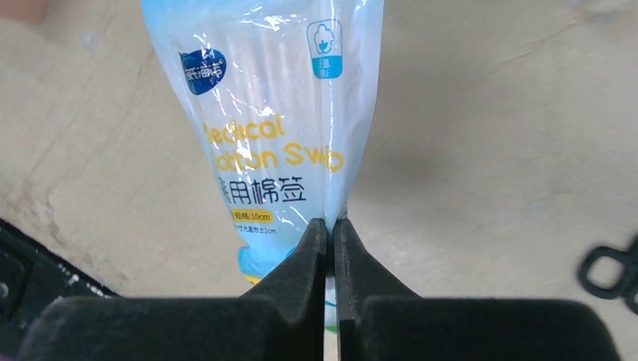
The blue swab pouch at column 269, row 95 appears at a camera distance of 0.137 m.
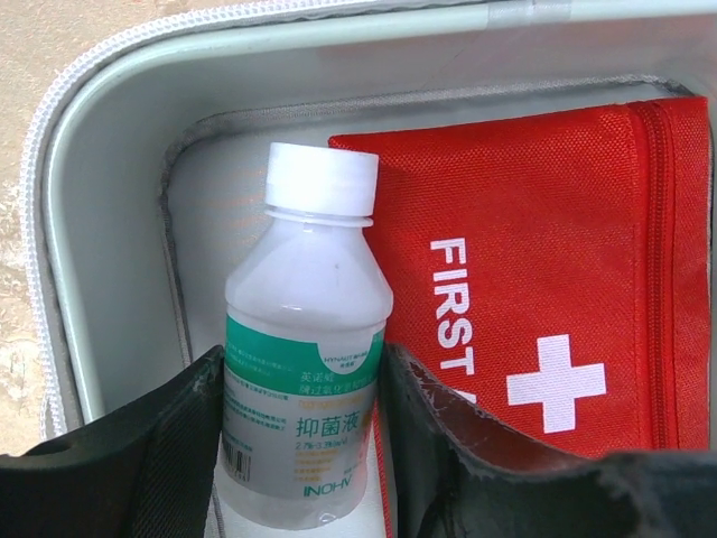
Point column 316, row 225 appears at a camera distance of 0.122 m.
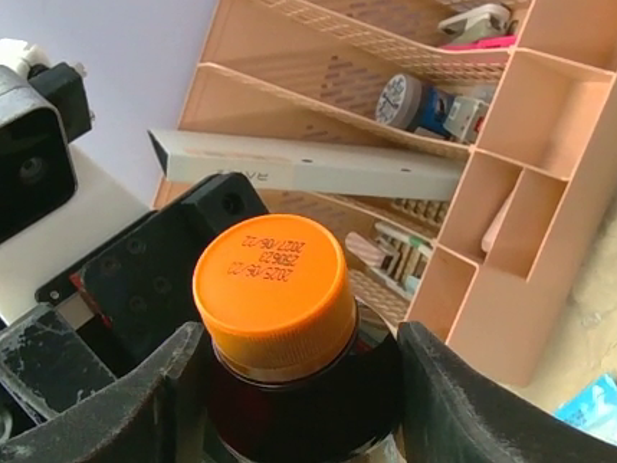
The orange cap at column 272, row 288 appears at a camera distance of 0.114 m.
